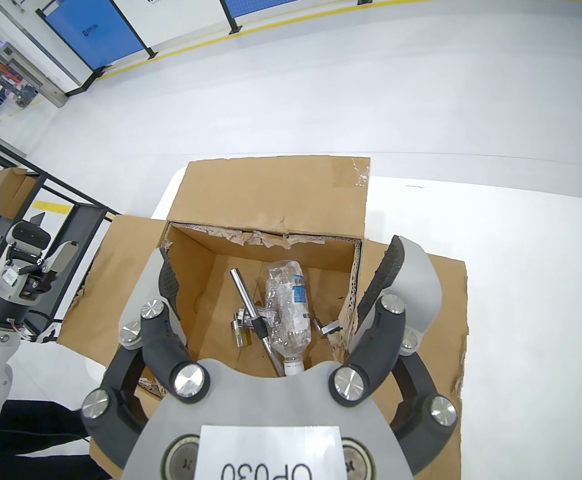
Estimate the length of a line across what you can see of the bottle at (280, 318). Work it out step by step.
Real size: about 7.4 cm
Endpoints: (265, 321), (309, 314)
Apparent size = sqrt((309 - 265)^2 + (321 - 314)^2) = 45 px
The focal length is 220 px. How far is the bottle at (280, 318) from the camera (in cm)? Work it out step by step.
Distance from the camera = focal length * real size / apparent size = 220 * 7.4 / 45 = 36.2 cm
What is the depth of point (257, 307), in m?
0.380
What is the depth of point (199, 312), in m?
0.435
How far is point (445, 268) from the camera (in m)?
0.235
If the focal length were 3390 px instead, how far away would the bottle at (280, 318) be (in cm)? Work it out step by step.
Distance from the camera = focal length * real size / apparent size = 3390 * 7.4 / 45 = 557.5 cm
